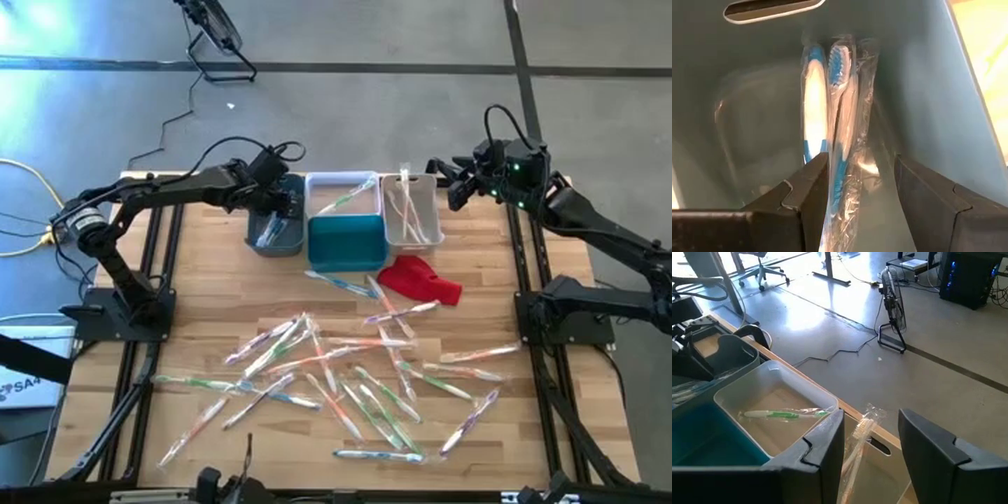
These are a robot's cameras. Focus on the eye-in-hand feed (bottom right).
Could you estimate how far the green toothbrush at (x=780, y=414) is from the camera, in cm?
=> about 39.7 centimetres
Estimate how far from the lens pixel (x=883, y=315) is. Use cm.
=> about 237.5 centimetres
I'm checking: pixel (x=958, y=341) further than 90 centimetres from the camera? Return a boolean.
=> true
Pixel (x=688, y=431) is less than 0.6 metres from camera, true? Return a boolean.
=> true
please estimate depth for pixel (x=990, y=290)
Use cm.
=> about 232.3 centimetres
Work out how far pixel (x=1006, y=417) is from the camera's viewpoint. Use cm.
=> about 134.6 centimetres
